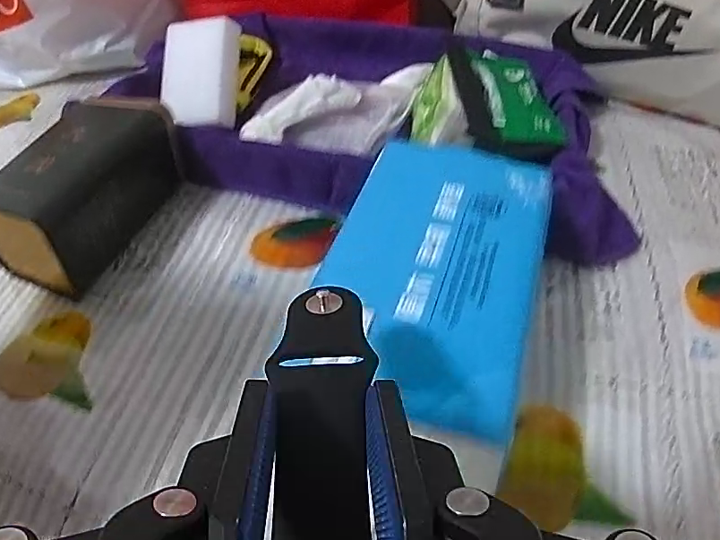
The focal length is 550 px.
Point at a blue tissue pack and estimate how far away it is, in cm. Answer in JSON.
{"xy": [441, 243], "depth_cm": 21.6}
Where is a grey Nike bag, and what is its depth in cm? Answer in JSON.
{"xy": [684, 17], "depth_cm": 33.9}
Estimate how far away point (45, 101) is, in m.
0.499
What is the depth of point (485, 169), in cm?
24.9
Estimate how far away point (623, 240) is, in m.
0.283
